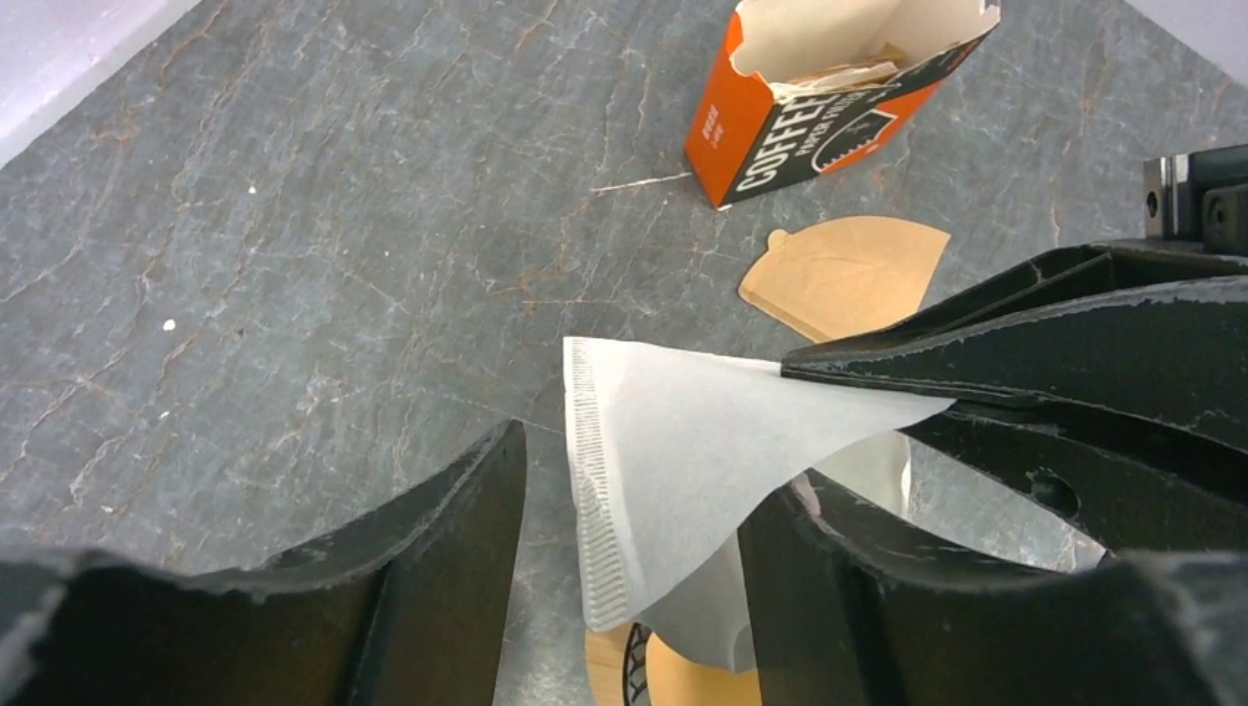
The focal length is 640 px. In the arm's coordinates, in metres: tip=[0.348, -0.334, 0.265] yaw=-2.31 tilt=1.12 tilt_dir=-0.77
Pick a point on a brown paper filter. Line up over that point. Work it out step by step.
Brown paper filter: pixel (838, 278)
Going straight down, the gripper lands at: (605, 479)
Offset right in the image ≈ 0.158 m
Offset up in the image ≈ 0.131 m
Image right, in the arm's axes = (cos(yaw), sin(yaw)) = (cos(-2.31), sin(-2.31)) = (-0.674, -0.739)
Image up, in the arm's axes = (-sin(yaw), cos(yaw)) = (0.739, -0.674)
Move = offset right × image right + offset up × image up = 0.158 × (-0.674, -0.739) + 0.131 × (0.739, -0.674) = (-0.010, -0.205) m
Target = tip + move = (0.348, -0.334) + (-0.010, -0.205) = (0.338, -0.539) m
Length of the move = √((-0.010)² + (-0.205)²) = 0.205 m
Lined up before moving (within 0.02 m)? 0.205 ≥ 0.02, so no
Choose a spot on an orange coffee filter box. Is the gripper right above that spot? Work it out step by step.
Orange coffee filter box: pixel (817, 106)
Going straight down, the gripper lands at: (605, 479)
Offset right in the image ≈ 0.107 m
Offset up in the image ≈ 0.183 m
Image right, in the arm's axes = (cos(yaw), sin(yaw)) = (cos(-2.31), sin(-2.31)) = (-0.674, -0.739)
Image up, in the arm's axes = (-sin(yaw), cos(yaw)) = (0.739, -0.674)
Move = offset right × image right + offset up × image up = 0.107 × (-0.674, -0.739) + 0.183 × (0.739, -0.674) = (0.063, -0.202) m
Target = tip + move = (0.348, -0.334) + (0.063, -0.202) = (0.411, -0.536) m
Length of the move = √(0.063² + (-0.202)²) = 0.212 m
Lined up (within 0.02 m)? 0.212 ≥ 0.02, so no
